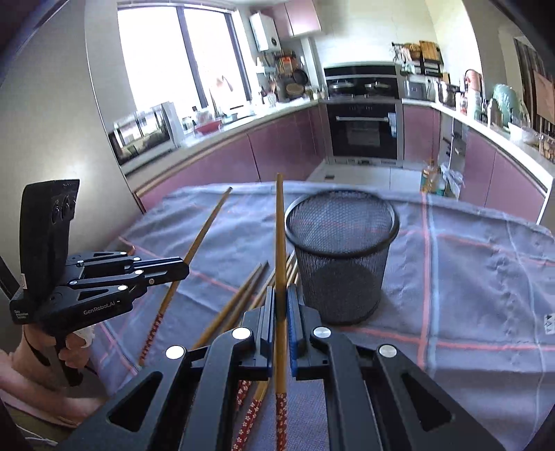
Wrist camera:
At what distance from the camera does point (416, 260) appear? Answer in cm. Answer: 21.4
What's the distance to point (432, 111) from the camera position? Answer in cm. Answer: 139.1
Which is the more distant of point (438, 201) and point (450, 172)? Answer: point (450, 172)
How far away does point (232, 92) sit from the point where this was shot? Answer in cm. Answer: 127.5
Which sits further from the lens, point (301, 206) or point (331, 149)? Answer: point (331, 149)
